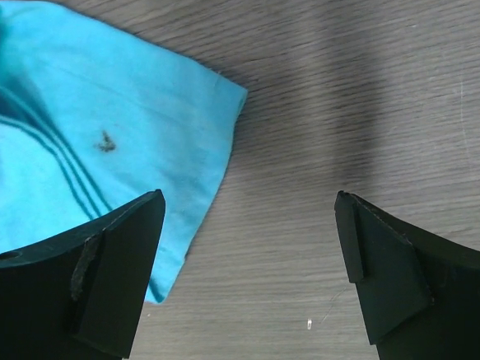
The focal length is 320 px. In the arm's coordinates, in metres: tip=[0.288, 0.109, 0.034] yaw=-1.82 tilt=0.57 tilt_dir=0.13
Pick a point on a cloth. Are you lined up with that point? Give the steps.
Cloth: pixel (104, 117)
Spot straight below the gripper: (258, 184)
Gap right in the picture ≈ -0.082 m
Gap up in the picture ≈ 0.032 m
Picture right, in the arm's axes = (cos(yaw), sin(yaw)) = (cos(-1.82), sin(-1.82)) = (-0.247, -0.969)
Picture up, in the arm's axes = (-sin(yaw), cos(yaw)) = (0.969, -0.247)
Move = gap right × picture right + gap up × picture up = -0.082 × (-0.247, -0.969) + 0.032 × (0.969, -0.247) = (0.051, 0.072) m
Goal = tip + move = (0.288, 0.109) + (0.051, 0.072) = (0.339, 0.181) m
Distance to move = √(0.051² + 0.072²) = 0.088 m
Lined up (within 0.02 m)? 0.088 ≥ 0.02, so no
